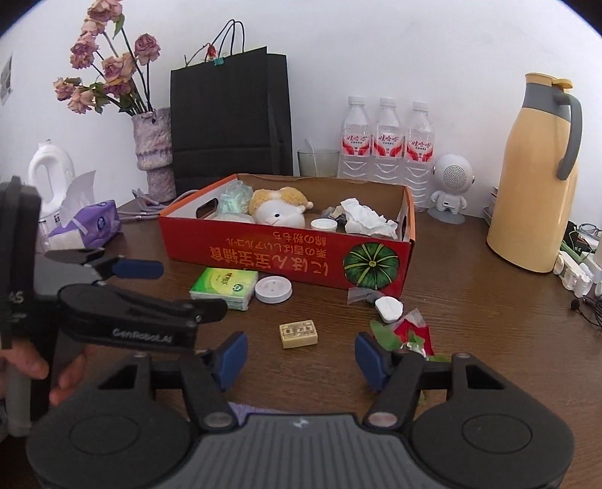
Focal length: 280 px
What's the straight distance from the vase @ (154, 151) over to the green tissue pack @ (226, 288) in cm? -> 47.8 cm
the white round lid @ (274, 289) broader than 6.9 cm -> no
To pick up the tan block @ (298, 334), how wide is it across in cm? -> 3.2 cm
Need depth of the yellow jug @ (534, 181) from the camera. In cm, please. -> 28.0 cm
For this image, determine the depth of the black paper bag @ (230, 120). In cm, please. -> 47.3 cm
